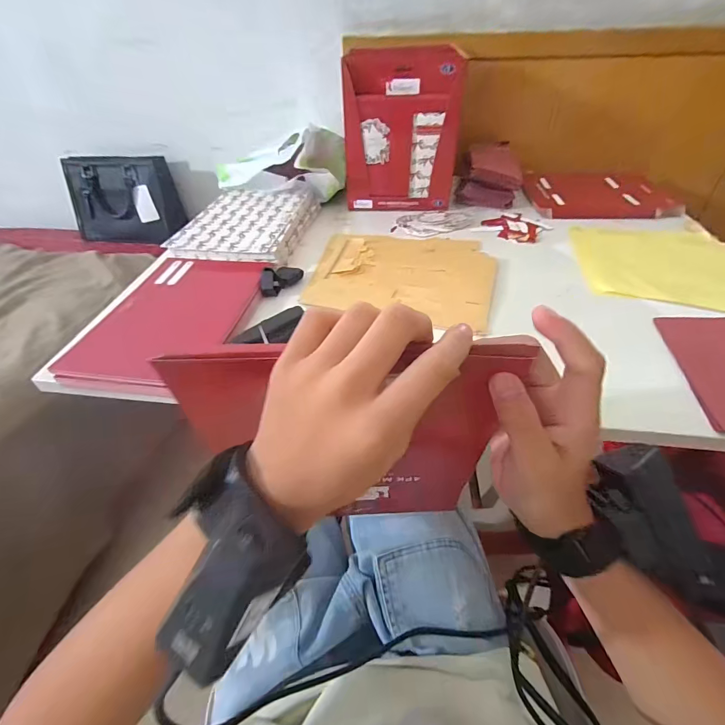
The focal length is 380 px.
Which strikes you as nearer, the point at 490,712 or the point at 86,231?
the point at 490,712

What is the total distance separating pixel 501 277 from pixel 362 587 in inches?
17.69

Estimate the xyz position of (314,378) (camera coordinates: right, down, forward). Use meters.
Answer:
(-0.021, 0.007, 0.162)

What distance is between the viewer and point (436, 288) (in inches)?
21.30

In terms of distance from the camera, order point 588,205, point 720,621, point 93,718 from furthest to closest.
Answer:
1. point 588,205
2. point 720,621
3. point 93,718

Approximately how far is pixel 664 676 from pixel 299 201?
750mm

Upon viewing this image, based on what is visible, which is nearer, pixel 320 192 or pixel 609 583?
pixel 609 583

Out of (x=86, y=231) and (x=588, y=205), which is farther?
(x=86, y=231)

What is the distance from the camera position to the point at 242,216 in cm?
67.9

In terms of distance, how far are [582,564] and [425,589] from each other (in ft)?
0.66

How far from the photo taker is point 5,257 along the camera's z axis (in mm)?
900

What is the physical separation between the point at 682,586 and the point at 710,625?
0.143 feet

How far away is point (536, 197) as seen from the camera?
77.4 cm

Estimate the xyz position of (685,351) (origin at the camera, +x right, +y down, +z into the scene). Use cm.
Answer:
(39.4, -1.3, 46.0)

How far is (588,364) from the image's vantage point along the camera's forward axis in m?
0.18

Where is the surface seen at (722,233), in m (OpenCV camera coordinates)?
(1.118, -0.399, 1.172)

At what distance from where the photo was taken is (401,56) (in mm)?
615

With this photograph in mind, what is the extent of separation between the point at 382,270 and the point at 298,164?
29.3 centimetres

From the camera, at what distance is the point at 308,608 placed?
1.193ft

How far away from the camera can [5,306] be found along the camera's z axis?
742 mm

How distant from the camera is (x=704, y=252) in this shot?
605 millimetres

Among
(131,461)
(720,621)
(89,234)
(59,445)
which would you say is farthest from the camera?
(89,234)

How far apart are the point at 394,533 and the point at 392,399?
0.994 ft
